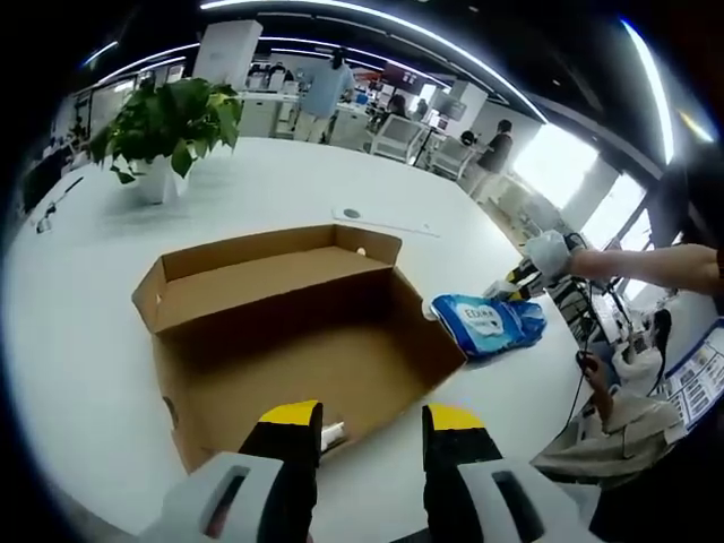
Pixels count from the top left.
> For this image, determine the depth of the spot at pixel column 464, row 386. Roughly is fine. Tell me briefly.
Close to 0.3 m.
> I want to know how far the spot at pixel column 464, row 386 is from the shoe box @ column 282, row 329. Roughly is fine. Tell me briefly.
It's about 0.3 m.
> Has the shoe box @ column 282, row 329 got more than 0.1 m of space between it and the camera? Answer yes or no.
yes
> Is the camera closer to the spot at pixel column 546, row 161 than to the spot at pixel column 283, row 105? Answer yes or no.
no
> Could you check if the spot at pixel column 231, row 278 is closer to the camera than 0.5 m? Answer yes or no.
yes
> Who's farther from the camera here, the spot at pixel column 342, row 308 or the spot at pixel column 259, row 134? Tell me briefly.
I'd go with the spot at pixel column 259, row 134.
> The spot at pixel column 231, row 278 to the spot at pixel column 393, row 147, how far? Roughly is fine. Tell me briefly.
roughly 2.5 m
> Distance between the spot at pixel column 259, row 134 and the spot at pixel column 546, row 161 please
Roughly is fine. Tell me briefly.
That's roughly 4.7 m.
